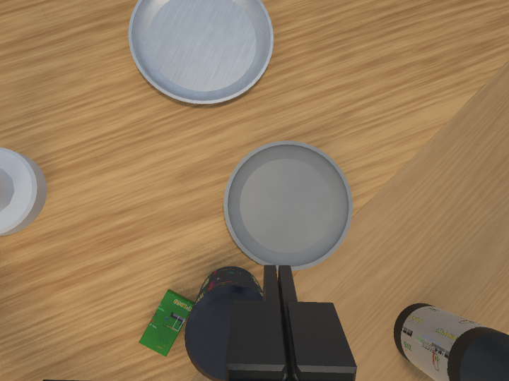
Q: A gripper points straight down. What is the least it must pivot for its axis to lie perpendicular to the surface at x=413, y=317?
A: 90°
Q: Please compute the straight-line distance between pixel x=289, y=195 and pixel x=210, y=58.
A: 18 cm
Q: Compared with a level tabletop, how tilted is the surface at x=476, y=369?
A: 55°
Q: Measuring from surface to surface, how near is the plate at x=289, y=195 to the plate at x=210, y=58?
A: 6 cm
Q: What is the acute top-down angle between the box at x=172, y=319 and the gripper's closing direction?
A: 63°
